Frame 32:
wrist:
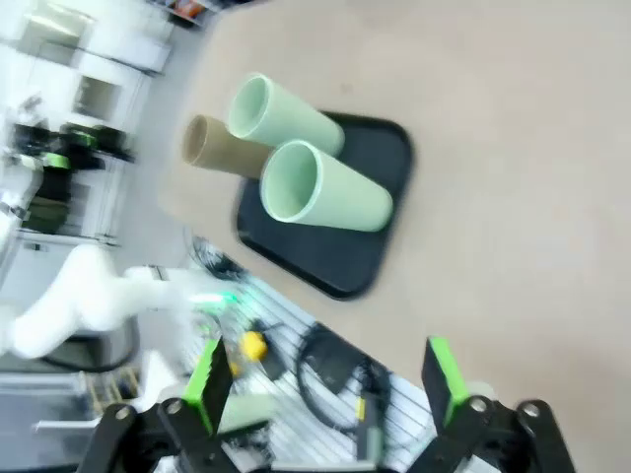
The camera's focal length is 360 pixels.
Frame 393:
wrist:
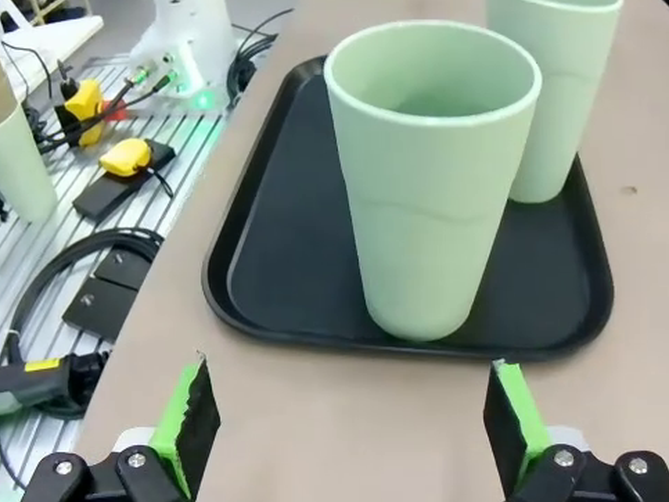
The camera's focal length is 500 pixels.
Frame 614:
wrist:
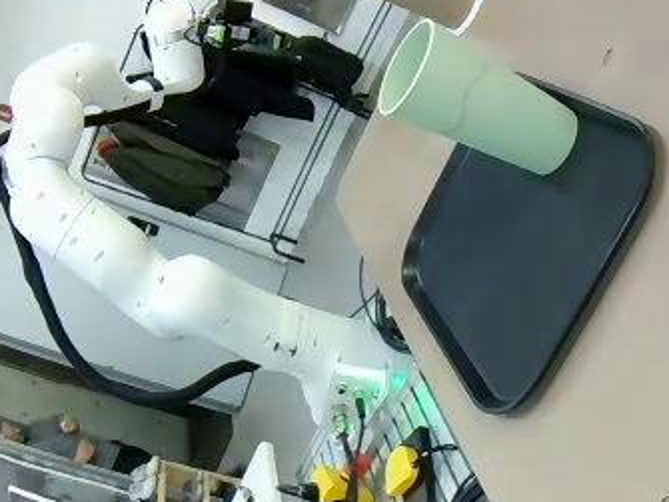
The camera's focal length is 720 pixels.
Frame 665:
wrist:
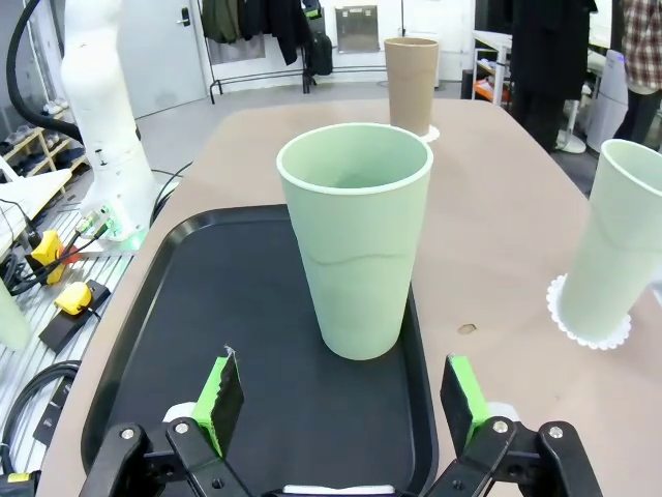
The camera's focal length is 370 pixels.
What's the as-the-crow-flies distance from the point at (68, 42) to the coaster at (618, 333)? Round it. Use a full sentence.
The straight-line distance between the point at (68, 42) and the coaster at (618, 333) is 86 cm.
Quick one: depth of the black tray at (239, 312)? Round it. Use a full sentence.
The black tray at (239, 312) is at a depth of 33 cm.
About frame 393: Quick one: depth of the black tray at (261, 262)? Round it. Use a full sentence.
The z-distance from the camera to the black tray at (261, 262) is 33 cm.
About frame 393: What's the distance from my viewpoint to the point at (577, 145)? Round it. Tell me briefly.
The depth of the point at (577, 145) is 31 cm.
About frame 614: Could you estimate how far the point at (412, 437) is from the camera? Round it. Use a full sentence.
The range from the camera to the point at (412, 437) is 96 cm.
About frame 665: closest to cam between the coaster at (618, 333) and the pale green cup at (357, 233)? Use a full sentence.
Of the coaster at (618, 333) and the pale green cup at (357, 233), the shallower in depth is the pale green cup.
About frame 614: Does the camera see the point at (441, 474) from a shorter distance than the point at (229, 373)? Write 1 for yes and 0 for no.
1
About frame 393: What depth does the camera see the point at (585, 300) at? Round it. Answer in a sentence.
The camera's distance to the point at (585, 300) comes out to 29 cm.
